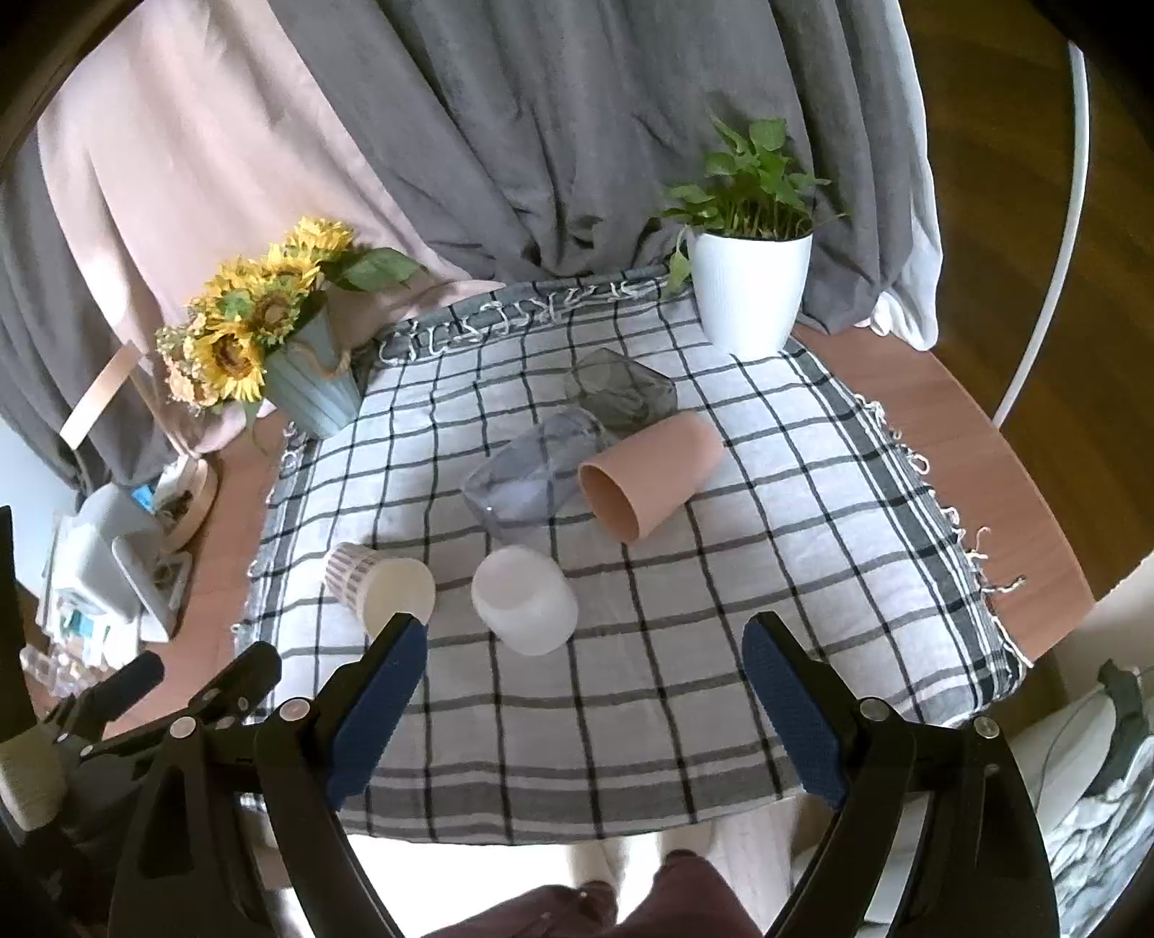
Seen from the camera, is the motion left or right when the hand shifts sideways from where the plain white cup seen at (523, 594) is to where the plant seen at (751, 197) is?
Right.
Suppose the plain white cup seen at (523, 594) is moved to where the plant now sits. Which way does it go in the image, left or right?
Right.
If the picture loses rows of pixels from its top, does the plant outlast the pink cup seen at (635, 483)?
No.
